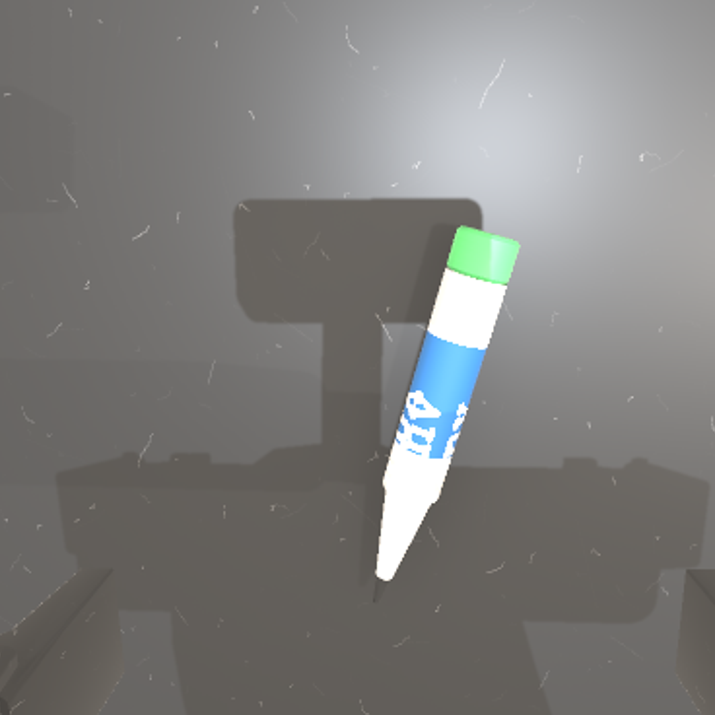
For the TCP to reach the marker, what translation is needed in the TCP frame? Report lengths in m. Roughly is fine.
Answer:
Right 0.01 meters, up 0.03 meters and forward 0.07 meters.
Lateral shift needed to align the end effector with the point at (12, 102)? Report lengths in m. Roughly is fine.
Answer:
Left 0.11 meters.
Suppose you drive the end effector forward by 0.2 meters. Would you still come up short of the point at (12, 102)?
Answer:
No.
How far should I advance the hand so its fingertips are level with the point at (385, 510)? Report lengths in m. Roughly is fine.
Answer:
About 0.08 meters.
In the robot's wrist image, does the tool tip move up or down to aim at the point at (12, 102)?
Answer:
Up.
